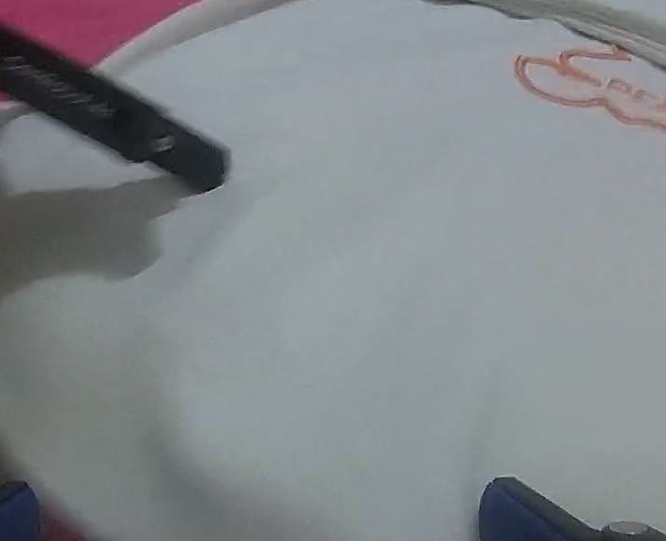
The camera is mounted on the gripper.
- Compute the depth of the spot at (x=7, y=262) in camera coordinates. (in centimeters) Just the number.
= 23.4
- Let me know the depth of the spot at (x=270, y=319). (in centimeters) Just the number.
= 20.7
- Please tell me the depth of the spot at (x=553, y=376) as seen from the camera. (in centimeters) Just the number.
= 18.9
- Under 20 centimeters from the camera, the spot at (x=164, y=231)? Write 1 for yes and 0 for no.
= 0
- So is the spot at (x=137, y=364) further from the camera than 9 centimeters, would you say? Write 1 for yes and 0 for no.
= 1
